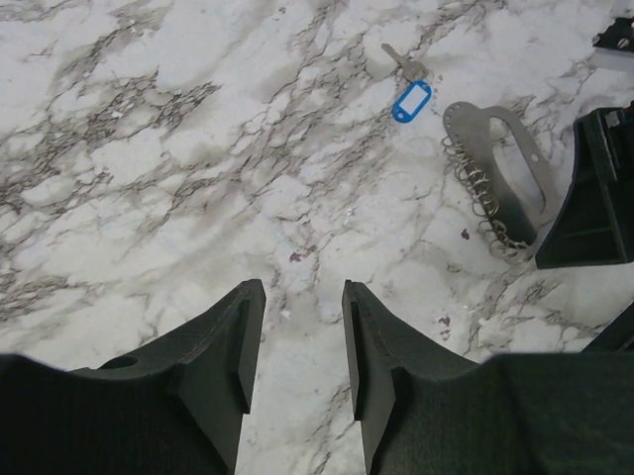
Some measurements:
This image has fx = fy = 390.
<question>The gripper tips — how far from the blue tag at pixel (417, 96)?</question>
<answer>~28.5 cm</answer>
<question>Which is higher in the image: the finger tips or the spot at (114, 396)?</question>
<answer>the finger tips</answer>
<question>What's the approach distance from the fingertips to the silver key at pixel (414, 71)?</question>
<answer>~28.7 cm</answer>
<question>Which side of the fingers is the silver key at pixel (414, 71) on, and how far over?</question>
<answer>9.9 cm right</answer>
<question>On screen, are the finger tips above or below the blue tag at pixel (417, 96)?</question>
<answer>below</answer>
